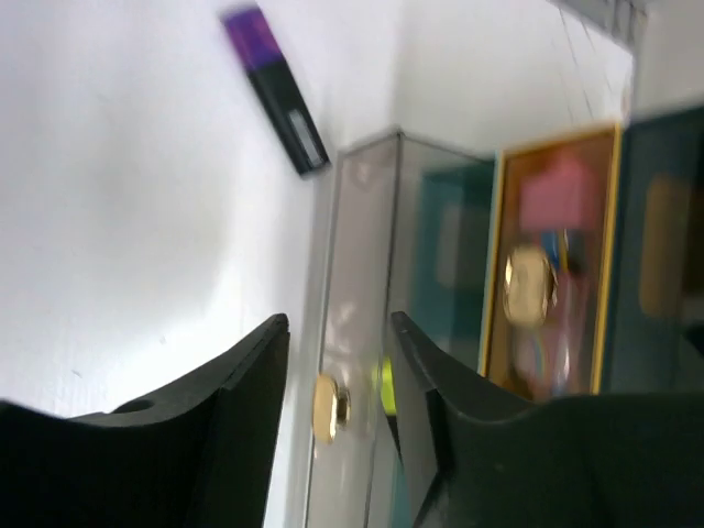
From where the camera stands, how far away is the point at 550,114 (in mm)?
408

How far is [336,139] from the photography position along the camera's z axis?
0.300m

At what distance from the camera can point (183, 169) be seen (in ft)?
0.831

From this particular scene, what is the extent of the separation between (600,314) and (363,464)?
0.667 feet

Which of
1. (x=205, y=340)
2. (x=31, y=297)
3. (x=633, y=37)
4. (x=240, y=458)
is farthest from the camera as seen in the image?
(x=633, y=37)

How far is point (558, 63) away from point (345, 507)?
43.3 cm

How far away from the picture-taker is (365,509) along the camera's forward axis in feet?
1.044

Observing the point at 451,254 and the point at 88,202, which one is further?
the point at 451,254

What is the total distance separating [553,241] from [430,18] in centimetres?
21.6

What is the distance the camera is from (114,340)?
0.240 metres

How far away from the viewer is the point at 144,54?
24.1 cm

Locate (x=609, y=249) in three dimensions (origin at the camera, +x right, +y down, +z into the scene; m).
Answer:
(0.118, -0.008, 0.199)

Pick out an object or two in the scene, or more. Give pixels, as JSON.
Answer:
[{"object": "clear bottom drawer", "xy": [353, 275]}]

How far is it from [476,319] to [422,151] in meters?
0.143

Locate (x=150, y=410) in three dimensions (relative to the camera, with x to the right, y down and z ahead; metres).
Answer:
(-0.033, 0.024, 0.071)

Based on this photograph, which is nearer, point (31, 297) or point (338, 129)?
point (31, 297)

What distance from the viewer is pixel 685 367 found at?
17.0cm

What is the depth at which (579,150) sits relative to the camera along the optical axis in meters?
0.217
